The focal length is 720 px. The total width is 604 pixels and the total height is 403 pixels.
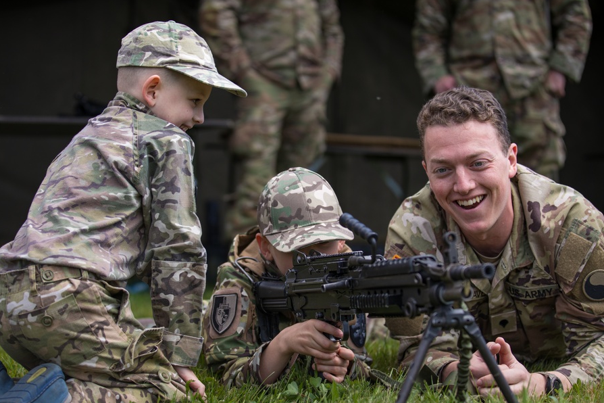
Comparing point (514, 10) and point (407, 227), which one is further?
point (514, 10)

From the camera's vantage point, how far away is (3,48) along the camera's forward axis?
7412mm

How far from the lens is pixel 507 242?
3.03 meters

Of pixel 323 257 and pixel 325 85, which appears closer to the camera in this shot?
pixel 323 257

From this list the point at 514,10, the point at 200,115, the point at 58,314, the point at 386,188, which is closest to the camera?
the point at 58,314

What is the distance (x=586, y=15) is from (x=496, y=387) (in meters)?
4.09

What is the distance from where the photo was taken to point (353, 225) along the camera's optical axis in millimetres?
2142

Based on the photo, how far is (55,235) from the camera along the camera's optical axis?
8.16 feet

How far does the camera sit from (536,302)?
306 centimetres

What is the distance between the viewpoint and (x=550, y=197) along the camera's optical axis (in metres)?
3.00

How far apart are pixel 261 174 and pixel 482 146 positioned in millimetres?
3360

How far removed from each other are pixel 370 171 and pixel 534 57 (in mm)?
3655

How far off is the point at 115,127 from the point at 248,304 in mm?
893

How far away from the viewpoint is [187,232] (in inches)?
104

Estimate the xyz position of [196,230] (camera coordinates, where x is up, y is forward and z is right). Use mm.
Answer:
(-107, 2703, -395)

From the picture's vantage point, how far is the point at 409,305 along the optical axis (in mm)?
2043

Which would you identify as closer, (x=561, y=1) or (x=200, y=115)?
(x=200, y=115)

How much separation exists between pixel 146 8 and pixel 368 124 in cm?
299

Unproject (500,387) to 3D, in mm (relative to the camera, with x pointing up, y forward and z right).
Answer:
(-534, 2067, 571)

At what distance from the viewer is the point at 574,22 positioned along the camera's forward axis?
223 inches

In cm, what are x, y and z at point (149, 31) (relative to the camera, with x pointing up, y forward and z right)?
(67, 288, -60)

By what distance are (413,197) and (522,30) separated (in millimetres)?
3015

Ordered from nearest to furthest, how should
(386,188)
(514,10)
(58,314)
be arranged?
(58,314), (514,10), (386,188)
